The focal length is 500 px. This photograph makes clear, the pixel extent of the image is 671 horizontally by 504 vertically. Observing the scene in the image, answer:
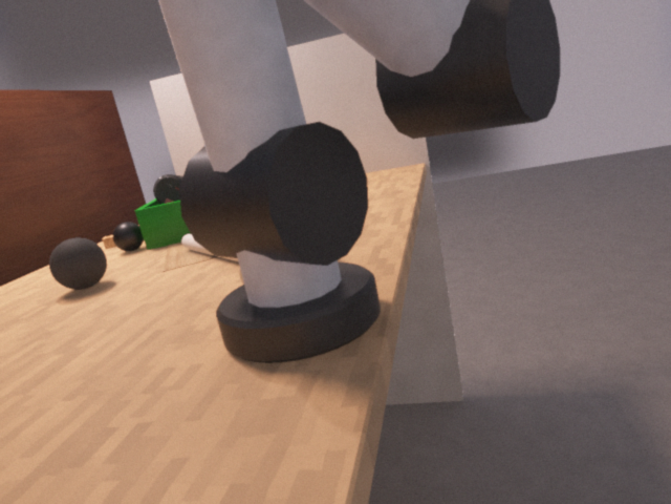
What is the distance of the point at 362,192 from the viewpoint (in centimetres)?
39.9

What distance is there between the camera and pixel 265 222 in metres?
0.339

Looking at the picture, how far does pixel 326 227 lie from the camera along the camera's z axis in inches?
14.61

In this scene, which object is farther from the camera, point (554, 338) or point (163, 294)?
point (554, 338)

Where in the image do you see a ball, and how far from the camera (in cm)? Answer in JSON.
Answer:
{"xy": [128, 236], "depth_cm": 90.2}

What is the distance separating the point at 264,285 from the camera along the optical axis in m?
0.388

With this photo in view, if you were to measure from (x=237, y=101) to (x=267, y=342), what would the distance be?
174 mm

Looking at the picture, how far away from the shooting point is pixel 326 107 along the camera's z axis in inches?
52.27

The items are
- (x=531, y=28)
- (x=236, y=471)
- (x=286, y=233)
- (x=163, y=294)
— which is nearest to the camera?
(x=236, y=471)

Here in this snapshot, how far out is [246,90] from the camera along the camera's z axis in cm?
34.3

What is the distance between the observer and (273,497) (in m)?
0.241

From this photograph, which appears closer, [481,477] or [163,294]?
[163,294]

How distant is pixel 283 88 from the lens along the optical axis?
1.175 feet

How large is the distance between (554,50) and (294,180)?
9.60 inches

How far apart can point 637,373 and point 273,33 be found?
5.075 ft

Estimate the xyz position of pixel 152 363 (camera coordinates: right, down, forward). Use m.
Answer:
(-0.155, 0.094, 0.420)

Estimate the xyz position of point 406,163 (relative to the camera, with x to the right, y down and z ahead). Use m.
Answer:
(0.189, -0.237, 1.330)

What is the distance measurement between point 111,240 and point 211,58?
776mm
